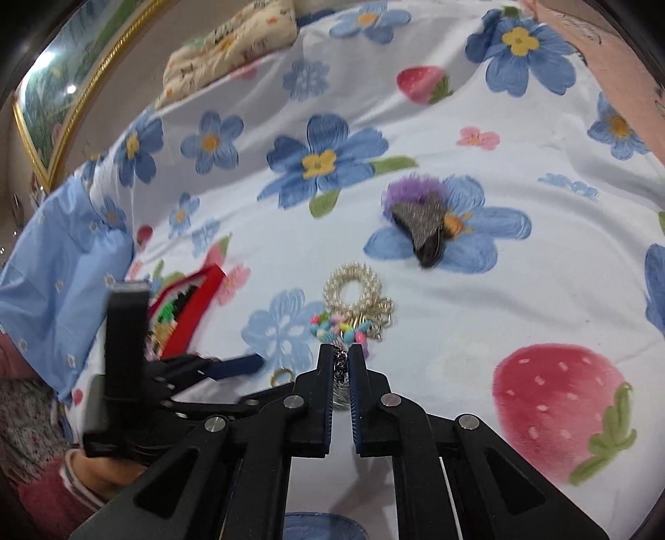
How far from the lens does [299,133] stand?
494 mm

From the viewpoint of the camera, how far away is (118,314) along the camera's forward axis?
0.298 feet

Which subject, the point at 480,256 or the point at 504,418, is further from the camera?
the point at 480,256

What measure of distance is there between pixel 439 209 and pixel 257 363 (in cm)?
22.9

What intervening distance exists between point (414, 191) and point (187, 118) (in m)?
0.595

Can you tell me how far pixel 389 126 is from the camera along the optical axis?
1.444 feet

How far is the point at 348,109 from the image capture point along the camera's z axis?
0.453 metres

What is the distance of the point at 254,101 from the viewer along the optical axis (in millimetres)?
456

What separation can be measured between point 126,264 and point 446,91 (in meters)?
1.074

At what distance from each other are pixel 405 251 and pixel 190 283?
1.279 ft

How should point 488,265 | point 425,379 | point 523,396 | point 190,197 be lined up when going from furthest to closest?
1. point 190,197
2. point 488,265
3. point 425,379
4. point 523,396

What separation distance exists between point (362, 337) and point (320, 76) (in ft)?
1.785

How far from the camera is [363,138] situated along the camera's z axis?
456 millimetres

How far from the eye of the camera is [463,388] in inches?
5.53

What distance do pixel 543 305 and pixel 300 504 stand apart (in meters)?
0.223

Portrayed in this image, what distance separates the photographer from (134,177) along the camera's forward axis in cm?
54.7

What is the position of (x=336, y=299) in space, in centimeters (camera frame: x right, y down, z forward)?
(-0.2, 1.4, 24.4)

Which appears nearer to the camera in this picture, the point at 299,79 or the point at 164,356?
the point at 164,356

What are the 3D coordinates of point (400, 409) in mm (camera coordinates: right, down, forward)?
(20, 40, 73)

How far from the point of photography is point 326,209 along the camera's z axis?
36.8 centimetres

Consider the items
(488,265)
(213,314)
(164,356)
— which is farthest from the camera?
(213,314)

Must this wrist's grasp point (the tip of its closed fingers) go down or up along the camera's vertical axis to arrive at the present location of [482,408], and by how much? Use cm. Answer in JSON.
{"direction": "down", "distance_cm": 3.8}

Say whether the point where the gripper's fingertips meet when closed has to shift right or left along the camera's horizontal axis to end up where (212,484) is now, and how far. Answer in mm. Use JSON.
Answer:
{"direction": "left", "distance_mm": 33}

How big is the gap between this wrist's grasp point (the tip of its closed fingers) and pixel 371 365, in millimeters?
67

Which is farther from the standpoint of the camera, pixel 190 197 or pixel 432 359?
pixel 190 197

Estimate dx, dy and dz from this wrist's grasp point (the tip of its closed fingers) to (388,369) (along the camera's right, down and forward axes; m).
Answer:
(0.036, 0.025, 0.050)

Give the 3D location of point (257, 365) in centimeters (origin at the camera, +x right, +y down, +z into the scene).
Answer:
(-7.7, 7.8, 23.1)
